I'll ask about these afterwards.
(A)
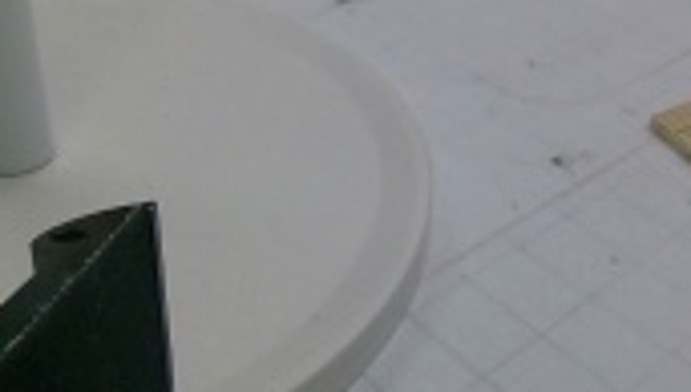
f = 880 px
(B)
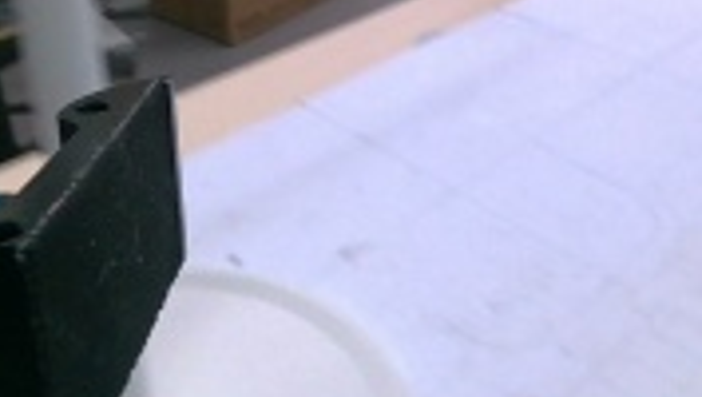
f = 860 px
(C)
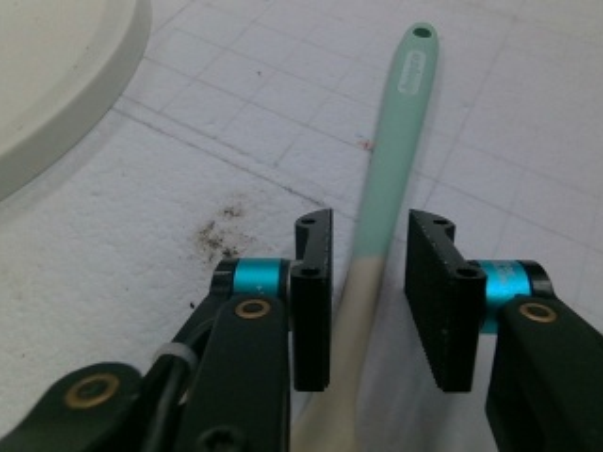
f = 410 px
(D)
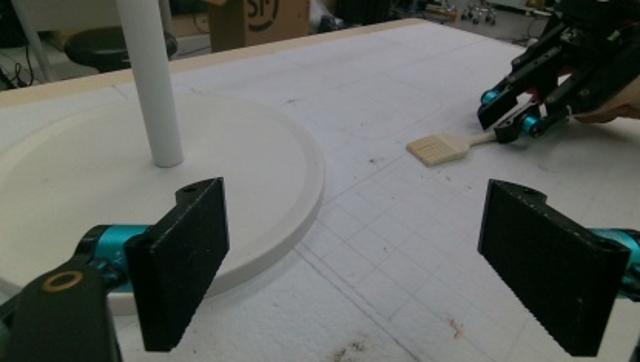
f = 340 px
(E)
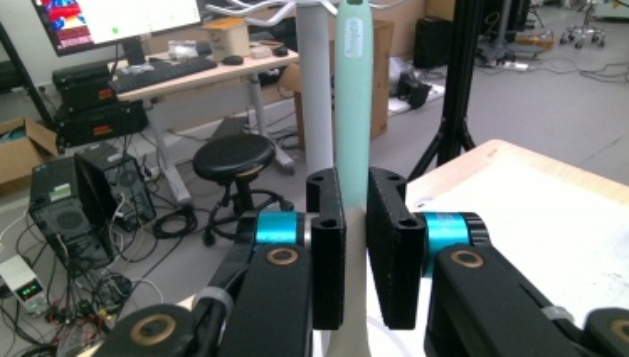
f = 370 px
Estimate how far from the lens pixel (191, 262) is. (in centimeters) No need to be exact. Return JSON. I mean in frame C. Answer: {"estimate_cm": 12}
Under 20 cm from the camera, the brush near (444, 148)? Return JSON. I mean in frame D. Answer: {"estimate": false}
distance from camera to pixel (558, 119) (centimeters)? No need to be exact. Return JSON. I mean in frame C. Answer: {"estimate_cm": 14}
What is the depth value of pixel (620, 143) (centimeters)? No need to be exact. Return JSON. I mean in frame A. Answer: {"estimate_cm": 26}
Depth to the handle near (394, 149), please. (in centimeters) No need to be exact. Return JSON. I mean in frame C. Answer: {"estimate_cm": 13}
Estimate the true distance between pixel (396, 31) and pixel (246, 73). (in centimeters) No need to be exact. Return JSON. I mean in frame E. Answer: {"estimate_cm": 221}
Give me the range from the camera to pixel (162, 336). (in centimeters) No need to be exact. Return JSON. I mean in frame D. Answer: {"estimate_cm": 7}
